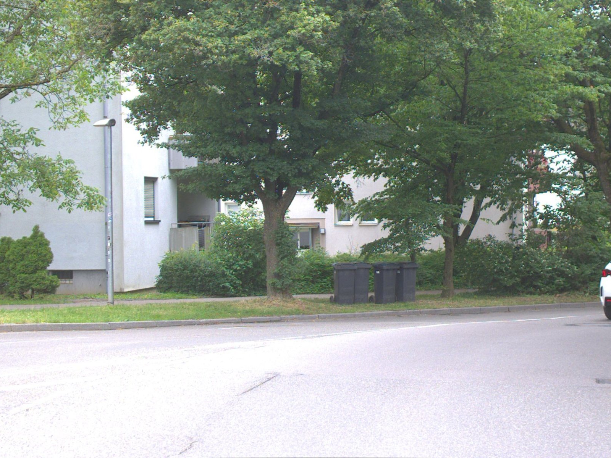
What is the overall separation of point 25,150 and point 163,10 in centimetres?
1646

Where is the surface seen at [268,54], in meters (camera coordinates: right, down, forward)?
(-0.64, -2.99, 22.50)

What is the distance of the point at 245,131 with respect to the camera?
25899 millimetres

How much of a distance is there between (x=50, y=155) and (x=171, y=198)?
4.31m

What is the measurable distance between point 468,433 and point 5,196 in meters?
27.5

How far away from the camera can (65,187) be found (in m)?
32.9

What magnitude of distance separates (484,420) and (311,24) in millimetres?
13593

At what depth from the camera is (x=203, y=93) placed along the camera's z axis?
1067 inches

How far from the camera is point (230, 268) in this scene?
36875 mm

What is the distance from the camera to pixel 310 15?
74.9ft

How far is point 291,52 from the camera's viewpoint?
22600 mm

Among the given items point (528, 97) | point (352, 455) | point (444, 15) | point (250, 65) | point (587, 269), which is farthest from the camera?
point (587, 269)

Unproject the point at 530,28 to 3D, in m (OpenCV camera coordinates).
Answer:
(4.94, -4.38, 28.70)

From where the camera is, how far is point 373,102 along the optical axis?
25.6 m

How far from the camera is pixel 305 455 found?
847cm

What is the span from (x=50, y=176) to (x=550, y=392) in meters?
24.1

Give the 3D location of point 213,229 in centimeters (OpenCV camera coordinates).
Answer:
(-299, 1, 4277)

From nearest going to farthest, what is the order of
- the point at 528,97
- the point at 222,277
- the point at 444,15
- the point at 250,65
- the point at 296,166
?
the point at 250,65, the point at 296,166, the point at 444,15, the point at 528,97, the point at 222,277

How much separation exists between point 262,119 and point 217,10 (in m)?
2.76

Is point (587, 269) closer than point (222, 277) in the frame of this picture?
Yes

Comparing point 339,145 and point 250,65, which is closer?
point 250,65

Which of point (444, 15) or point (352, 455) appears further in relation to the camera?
point (444, 15)

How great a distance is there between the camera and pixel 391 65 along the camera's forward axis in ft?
87.7
